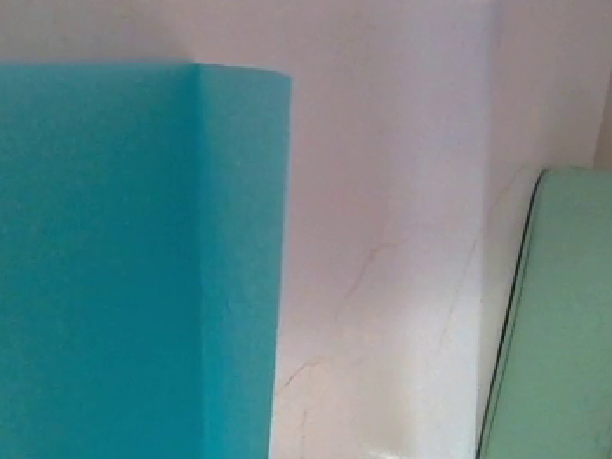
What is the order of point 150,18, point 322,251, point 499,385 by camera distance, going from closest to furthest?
point 150,18, point 322,251, point 499,385

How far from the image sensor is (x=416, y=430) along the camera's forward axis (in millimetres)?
324

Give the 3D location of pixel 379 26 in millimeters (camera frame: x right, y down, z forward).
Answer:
(23, -63, 226)

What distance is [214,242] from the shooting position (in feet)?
0.536

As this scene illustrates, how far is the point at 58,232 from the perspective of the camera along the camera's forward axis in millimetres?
125

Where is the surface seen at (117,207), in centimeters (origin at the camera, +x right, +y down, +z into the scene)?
(-3.8, -0.4, 13.8)

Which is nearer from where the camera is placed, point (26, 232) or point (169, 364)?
point (26, 232)

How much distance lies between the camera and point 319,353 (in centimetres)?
22.5

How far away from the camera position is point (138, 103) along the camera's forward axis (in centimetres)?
13.9

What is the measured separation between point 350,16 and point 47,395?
140 millimetres

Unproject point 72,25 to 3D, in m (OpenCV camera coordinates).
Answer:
(-0.042, -0.036, 0.123)

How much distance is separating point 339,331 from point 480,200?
0.480 feet

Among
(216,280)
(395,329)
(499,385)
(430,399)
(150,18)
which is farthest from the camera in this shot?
(499,385)

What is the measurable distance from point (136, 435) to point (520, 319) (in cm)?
32.7

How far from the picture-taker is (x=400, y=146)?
25.6cm

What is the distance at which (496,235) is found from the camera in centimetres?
38.5

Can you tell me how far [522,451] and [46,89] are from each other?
1.264 feet

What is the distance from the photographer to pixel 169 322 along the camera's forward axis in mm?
157

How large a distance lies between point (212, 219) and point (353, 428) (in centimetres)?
13.2

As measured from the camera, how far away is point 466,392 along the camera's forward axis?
391 mm

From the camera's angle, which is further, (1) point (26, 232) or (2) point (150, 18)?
(2) point (150, 18)

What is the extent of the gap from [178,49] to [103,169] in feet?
0.106
